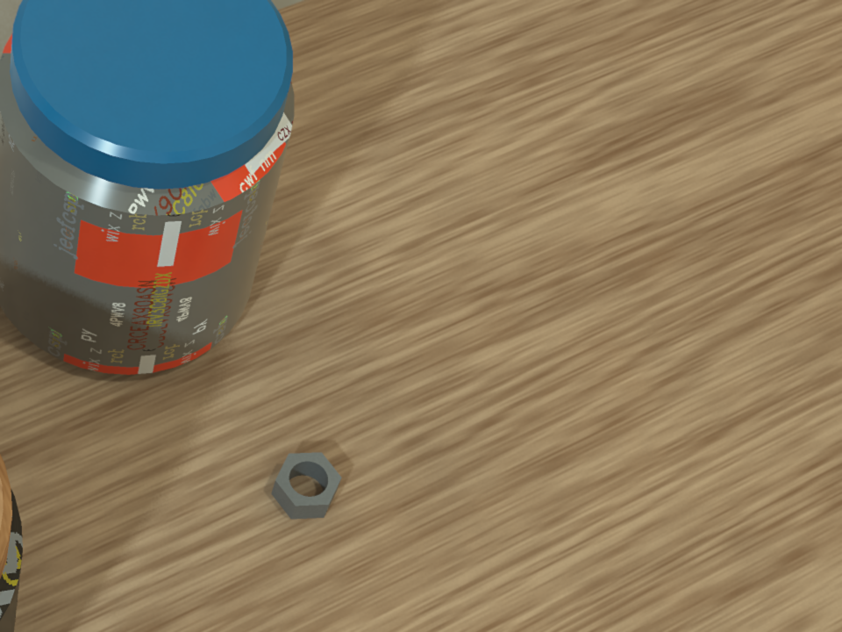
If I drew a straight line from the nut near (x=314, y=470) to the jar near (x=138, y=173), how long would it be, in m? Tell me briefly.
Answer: About 0.115 m, straight-line.
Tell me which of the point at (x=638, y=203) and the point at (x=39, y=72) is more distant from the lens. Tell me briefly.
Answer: It's the point at (x=638, y=203).
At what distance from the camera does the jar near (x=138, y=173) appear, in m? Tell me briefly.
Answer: Around 0.541 m.
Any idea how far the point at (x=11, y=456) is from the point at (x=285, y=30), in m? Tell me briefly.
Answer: Looks like 0.140 m.
